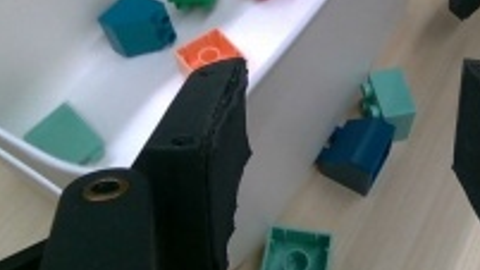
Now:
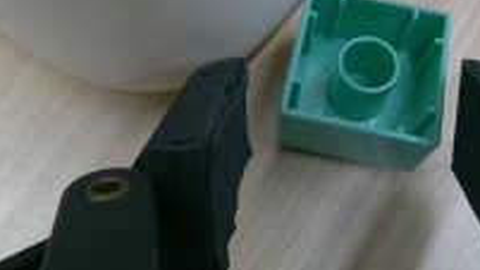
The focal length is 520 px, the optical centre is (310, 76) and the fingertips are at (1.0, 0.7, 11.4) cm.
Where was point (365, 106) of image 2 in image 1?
out of view
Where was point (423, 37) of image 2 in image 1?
[321, 246]
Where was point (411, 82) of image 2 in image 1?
[320, 265]
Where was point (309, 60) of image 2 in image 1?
[270, 263]
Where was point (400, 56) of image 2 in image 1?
[310, 255]
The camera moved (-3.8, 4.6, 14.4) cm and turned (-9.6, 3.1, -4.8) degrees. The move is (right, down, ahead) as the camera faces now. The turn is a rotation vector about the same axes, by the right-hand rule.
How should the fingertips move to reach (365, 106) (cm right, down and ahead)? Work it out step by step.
Match in image 1: out of view, so can't triangulate
Depth by eye ≈ 9.8 cm
Right of the camera = (x - centre x) × depth / focal length = (365 - 310) × 9.8 / 520 = 1.0 cm
Down from the camera = (y - centre y) × depth / focal length = (106 - 76) × 9.8 / 520 = 0.6 cm
Offset = (right, down, depth) - fingertips = (1.0, 0.6, 9.8) - (1.0, 0.7, 11.4) = (0.0, -0.1, -1.6) cm
Between the fingers? yes
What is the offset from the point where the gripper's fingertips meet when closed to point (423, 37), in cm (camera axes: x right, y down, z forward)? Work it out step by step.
Match in image 1: (321, 246)
Lens distortion: small
Corrected for the turn = (321, 246) rotated by (9.6, -3.1, 4.8) degrees = (283, 153)
Parallax in x = 283 - 423 = -140 px
Pixels from centre = 283 - 310 = -27 px
Depth = (focal length × move right - pixels from centre × move ahead) / parallax = (520 × (-3.8) - (-27) × 14.4) / (-140) = (-1976 - (-388.8)) / (-140) = -1587.2 / (-140) = 11.3 cm
Right of the camera = (x - centre x) × depth / focal length = (423 - 310) × 11.3 / 520 = 2.5 cm
Down from the camera = (y - centre y) × depth / focal length = (37 - 76) × 11.3 / 520 = -0.8 cm
Offset = (right, down, depth) - fingertips = (2.5, -0.8, 11.3) - (1.0, 0.7, 11.4) = (1.5, -1.5, -0.1) cm
Between the fingers? maybe
